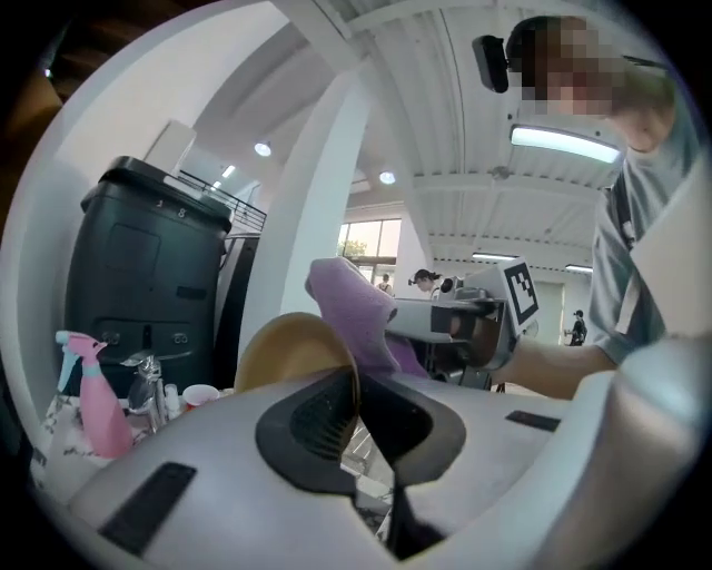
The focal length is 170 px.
Out of point 364,128 and the white column at 300,223, which is closer in? the white column at 300,223
the bowl at 292,347 vs point 364,374, which is further away the bowl at 292,347
Range to point 397,177? (Unit: cm) 180 cm
which of point 273,146 and point 433,220 does the camera see from farther away point 273,146
How far away from the viewer does point 383,355 sit? (Unit: cm) 9 cm
From where this photo was taken, how far away is point 470,199? (Unit: cm) 209 cm
Give an estimate of the distance between the bowl at 292,347 and the white column at 300,223. (Unit: cm) 44 cm
